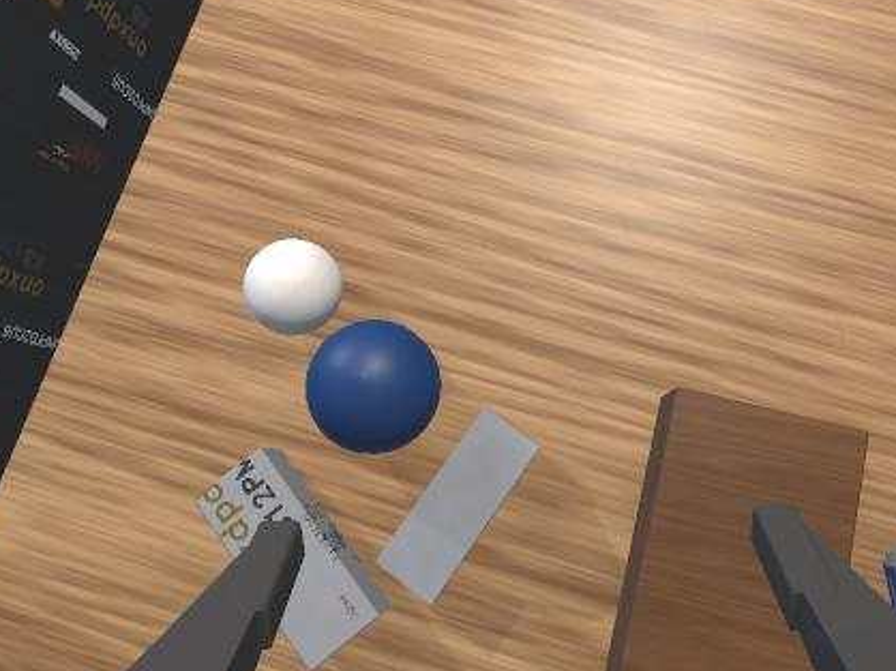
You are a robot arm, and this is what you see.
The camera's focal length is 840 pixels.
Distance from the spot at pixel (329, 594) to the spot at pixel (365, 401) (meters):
0.082
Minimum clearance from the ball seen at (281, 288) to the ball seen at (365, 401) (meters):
0.010
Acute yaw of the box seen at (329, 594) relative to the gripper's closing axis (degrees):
53
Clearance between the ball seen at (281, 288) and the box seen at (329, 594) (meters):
0.049
